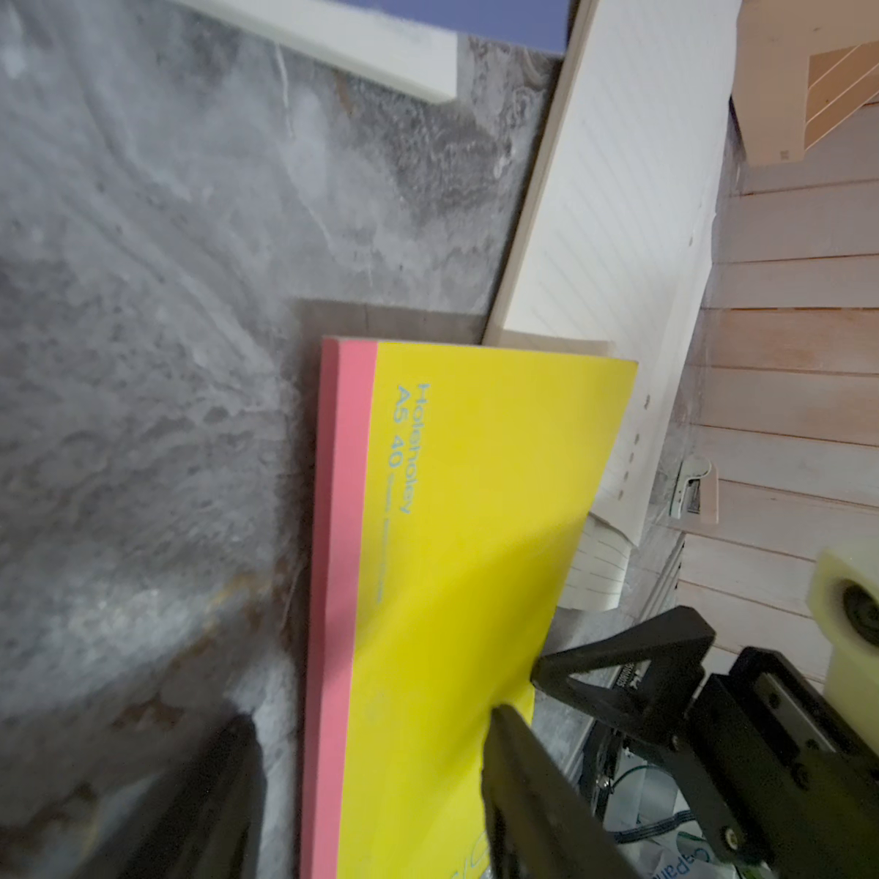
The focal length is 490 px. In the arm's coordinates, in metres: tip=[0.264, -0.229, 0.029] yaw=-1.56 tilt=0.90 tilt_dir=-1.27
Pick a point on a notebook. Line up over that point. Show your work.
Notebook: at (466, 437)
Going straight down, the gripper lands at: (322, 694)
Gap right in the image ≈ 0.046 m
Gap up in the image ≈ 0.044 m
Image right, in the arm's axes = (cos(yaw), sin(yaw)) = (cos(-1.56), sin(-1.56)) = (0.011, -1.000)
Image up, in the arm's axes = (-sin(yaw), cos(yaw)) = (1.000, 0.011)
Move = gap right × image right + gap up × image up = 0.046 × (0.011, -1.000) + 0.044 × (1.000, 0.011) = (0.045, -0.046) m
New position = tip + move = (0.264, -0.229) + (0.045, -0.046) = (0.309, -0.275) m
Length of the move = √(0.045² + (-0.046)²) = 0.064 m
Lined up before the move (within 0.02 m)? 0.064 ≥ 0.02, so no
